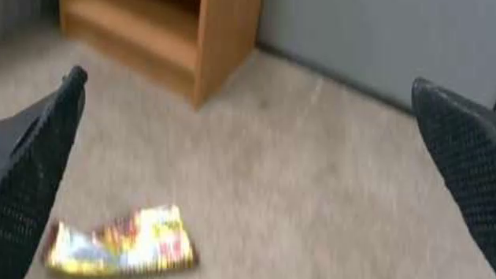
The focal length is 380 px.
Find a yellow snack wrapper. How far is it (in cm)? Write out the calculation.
Position in the image: (120, 243)
Edges: (43, 254), (189, 235)
Size in pixels = √((189 − 43)² + (254 − 235)²) = 147 px
Actual size ≈ 18.4 cm
Depth = focal length × actual size / size in pixels = 380 × 18.4 / 147 = 47.6 cm
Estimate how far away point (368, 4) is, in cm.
86.5
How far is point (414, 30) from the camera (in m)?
0.836
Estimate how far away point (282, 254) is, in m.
0.552
